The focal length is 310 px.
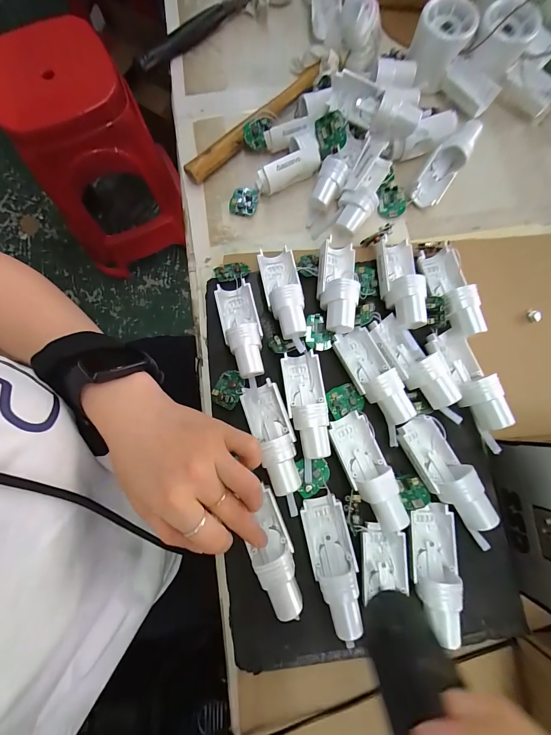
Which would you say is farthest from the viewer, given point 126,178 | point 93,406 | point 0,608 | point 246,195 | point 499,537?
point 126,178

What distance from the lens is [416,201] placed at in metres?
0.34

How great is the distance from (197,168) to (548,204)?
38.5cm

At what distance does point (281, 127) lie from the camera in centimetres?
32.8

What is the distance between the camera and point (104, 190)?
1178 mm

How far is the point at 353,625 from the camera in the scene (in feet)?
0.73

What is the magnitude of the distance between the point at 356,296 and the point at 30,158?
0.83m

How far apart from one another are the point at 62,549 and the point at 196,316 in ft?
0.71

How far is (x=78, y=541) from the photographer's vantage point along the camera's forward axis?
0.654 feet

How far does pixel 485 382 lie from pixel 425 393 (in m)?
0.04

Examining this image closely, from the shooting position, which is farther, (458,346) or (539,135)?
(539,135)

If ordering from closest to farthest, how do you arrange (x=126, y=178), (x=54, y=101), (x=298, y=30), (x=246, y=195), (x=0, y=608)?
1. (x=0, y=608)
2. (x=246, y=195)
3. (x=298, y=30)
4. (x=54, y=101)
5. (x=126, y=178)

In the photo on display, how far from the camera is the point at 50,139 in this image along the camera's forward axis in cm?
65.9

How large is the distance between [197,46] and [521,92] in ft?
1.26

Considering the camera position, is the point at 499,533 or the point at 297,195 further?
the point at 297,195

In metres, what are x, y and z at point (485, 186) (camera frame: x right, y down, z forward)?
(0.229, -0.197, 0.338)

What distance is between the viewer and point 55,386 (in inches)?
8.85

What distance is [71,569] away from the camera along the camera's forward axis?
0.19m

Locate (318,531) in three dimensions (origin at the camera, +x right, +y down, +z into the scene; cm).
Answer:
(3.6, 13.8, 26.1)

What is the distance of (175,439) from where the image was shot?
209 millimetres

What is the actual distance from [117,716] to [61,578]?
16.65 inches

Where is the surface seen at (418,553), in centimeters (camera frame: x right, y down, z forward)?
(11.7, 15.3, 25.4)

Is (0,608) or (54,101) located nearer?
(0,608)
